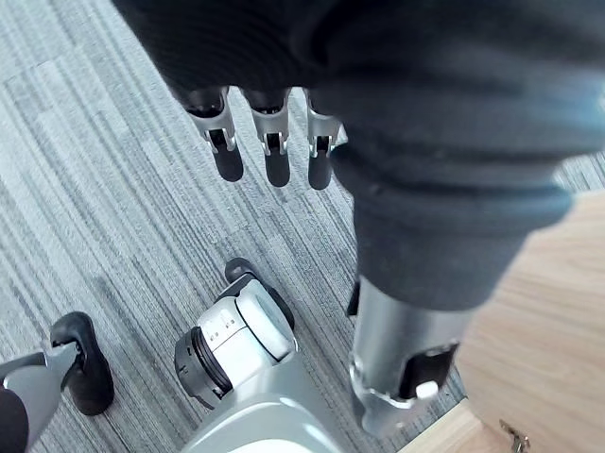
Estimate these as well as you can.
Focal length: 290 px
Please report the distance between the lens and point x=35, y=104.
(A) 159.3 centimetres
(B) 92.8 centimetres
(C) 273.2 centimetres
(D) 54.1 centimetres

D

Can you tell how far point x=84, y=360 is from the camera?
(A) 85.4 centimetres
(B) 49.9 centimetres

B

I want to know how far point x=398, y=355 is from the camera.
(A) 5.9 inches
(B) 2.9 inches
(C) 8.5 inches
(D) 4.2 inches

B

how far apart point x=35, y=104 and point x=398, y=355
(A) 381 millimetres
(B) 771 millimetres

B

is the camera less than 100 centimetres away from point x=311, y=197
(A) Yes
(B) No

A

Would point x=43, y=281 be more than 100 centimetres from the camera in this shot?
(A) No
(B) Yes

A

